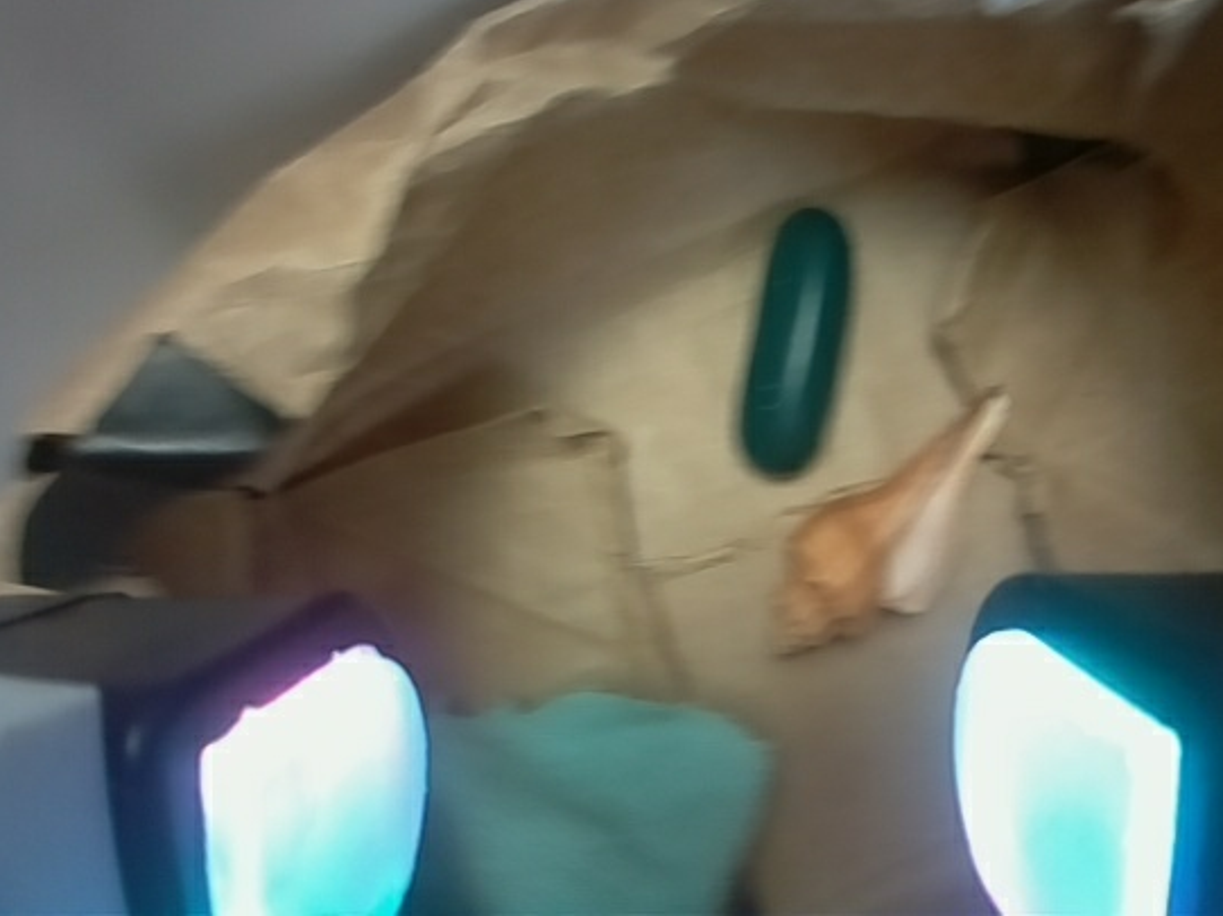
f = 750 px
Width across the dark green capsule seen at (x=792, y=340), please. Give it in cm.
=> About 2.4 centimeters, judging by the image.
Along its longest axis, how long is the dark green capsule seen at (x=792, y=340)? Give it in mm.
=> Around 74 millimeters, longest side.
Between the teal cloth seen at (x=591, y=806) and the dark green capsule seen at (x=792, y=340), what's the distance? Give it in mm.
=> Somewhere around 121 millimeters.
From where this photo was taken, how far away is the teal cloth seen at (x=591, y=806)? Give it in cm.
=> About 16.4 centimeters from the camera.
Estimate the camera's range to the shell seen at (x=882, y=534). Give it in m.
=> Its depth is about 0.182 meters.
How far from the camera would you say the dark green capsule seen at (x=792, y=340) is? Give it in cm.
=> The depth is 19.3 centimeters.
